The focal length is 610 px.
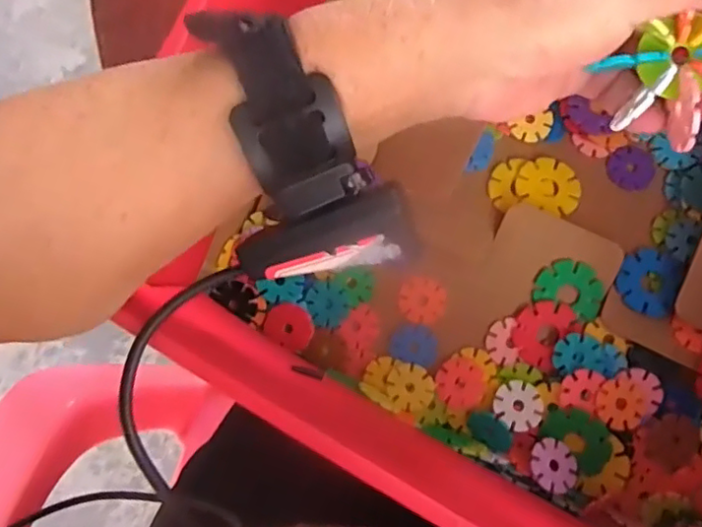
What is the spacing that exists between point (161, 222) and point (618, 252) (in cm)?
28.5

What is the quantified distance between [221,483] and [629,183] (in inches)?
17.76

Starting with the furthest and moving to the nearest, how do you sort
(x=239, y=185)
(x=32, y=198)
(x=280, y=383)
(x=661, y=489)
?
(x=661, y=489) > (x=280, y=383) > (x=239, y=185) > (x=32, y=198)

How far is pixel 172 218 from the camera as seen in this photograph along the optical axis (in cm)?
21.9

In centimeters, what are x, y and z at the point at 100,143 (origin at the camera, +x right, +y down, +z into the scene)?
(-8.1, -3.9, 20.5)

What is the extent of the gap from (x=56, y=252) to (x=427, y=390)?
251 millimetres

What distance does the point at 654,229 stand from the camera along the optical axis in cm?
38.7

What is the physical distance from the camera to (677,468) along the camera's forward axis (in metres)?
0.358

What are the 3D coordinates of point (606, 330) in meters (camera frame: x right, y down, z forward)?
(0.163, 0.043, 0.377)

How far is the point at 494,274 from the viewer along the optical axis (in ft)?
1.279

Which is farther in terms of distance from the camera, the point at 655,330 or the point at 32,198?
the point at 655,330

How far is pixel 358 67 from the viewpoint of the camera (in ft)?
0.658

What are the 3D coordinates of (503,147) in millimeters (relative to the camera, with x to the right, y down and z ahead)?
(104, -79, 409)

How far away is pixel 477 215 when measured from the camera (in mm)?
393

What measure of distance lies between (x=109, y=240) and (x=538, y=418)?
27.5 cm

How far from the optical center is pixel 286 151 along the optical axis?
0.208 meters

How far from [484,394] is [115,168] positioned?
268 millimetres

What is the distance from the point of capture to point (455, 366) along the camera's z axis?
1.280 ft

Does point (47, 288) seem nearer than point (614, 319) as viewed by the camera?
Yes

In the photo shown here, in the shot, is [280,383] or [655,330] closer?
[280,383]

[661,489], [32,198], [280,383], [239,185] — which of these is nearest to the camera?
[32,198]

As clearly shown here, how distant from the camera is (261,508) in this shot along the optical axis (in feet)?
1.993

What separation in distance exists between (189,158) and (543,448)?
0.899ft
